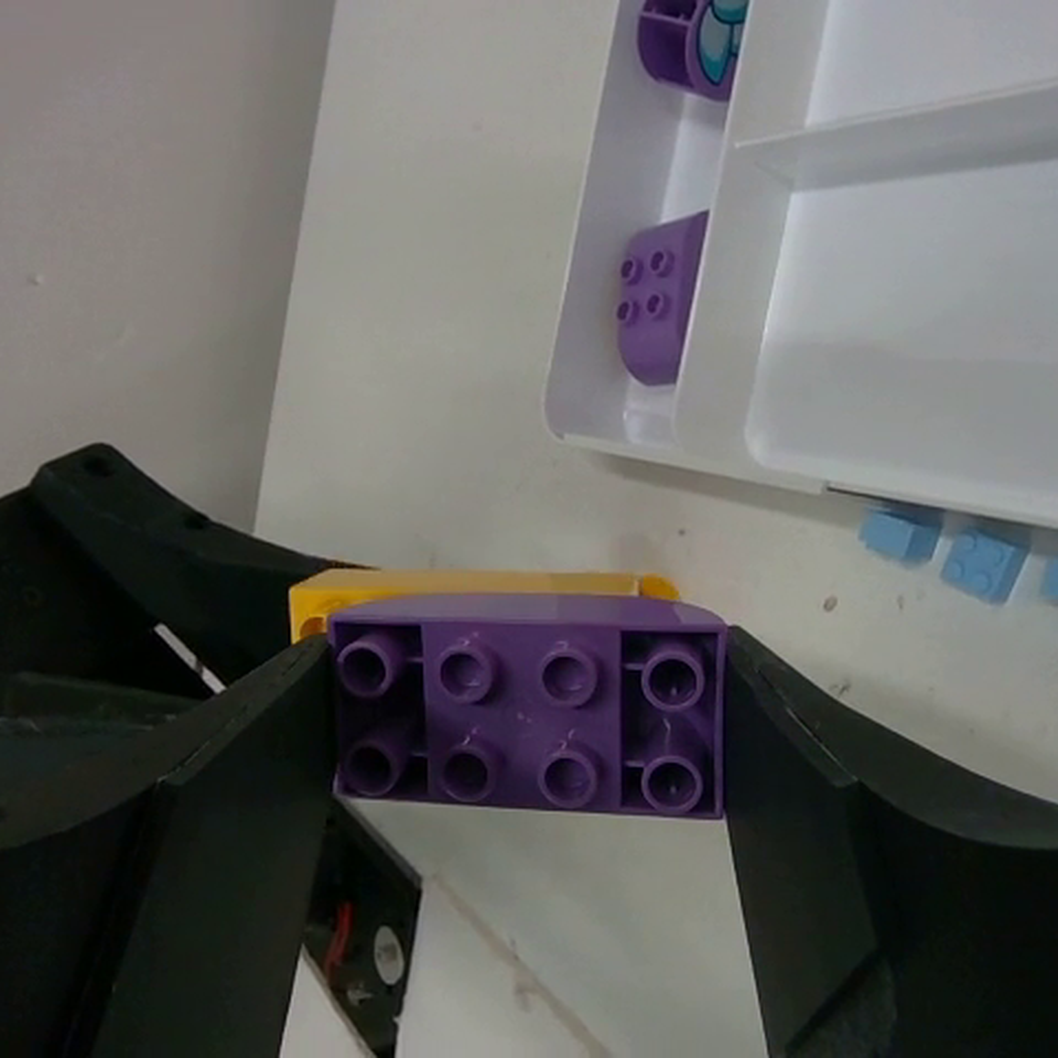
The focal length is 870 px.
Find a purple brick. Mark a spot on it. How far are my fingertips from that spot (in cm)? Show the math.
Where the fingertips would meet: pixel (528, 647), depth ≈ 14.9 cm
Purple brick: pixel (525, 662), depth ≈ 13.2 cm
Forward = object depth - fingertip depth = 13.2 - 14.9 = -1.7 cm
Right of the fingertips ≈ 0.0 cm
Down from the fingertips ≈ 0.0 cm
Distance = √(forward² + right² + down²) = √((-1.7)² + 0.0² + 0.0²) = 1.7 cm
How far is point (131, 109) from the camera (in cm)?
64.0
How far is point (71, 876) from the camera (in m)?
0.065
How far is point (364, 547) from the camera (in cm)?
53.9
